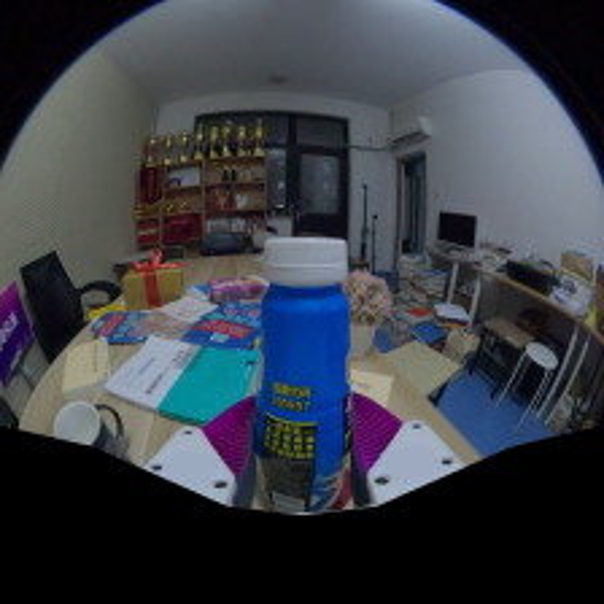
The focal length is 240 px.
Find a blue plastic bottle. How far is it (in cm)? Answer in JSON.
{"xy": [303, 400], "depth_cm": 9.3}
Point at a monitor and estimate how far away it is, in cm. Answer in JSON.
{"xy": [457, 230], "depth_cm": 209.4}
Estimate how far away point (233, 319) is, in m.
0.547
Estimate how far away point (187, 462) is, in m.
0.066
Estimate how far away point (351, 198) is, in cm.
337.1
